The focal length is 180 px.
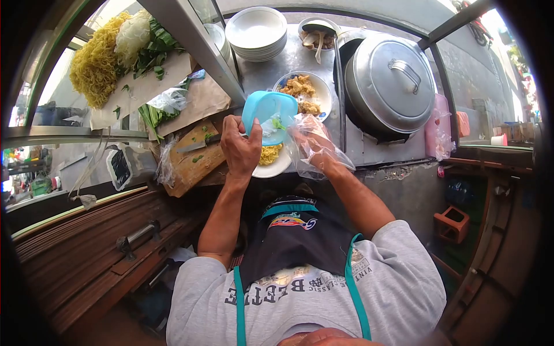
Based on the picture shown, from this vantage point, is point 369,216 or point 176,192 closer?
point 369,216

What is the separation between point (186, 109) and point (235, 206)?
1.228 ft

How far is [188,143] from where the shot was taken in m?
0.529

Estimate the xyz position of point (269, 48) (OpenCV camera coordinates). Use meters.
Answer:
(-0.017, -0.342, 0.424)

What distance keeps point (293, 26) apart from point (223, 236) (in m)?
0.710

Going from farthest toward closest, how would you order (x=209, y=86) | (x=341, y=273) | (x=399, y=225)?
(x=209, y=86) → (x=399, y=225) → (x=341, y=273)

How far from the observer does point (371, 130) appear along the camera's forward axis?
0.526 meters

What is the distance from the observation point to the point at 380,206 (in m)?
0.330

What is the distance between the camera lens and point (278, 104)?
1.371 ft

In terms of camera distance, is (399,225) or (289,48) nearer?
(399,225)

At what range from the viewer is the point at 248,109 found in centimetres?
33.9

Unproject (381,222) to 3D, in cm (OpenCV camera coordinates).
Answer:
(23.1, 11.8, 32.2)

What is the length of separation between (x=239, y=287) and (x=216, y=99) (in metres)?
0.497

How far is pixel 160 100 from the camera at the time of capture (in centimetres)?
44.9

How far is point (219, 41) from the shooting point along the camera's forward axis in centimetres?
38.9

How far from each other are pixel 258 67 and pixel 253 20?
0.589 feet

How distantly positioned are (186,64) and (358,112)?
0.512m

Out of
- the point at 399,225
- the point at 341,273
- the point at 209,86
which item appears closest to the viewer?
the point at 341,273

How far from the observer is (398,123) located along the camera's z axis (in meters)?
0.438

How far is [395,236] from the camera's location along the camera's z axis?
0.268m

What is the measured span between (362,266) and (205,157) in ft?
1.664

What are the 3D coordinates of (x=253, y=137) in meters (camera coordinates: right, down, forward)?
(-0.042, -0.059, 0.337)

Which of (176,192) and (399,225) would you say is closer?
(399,225)
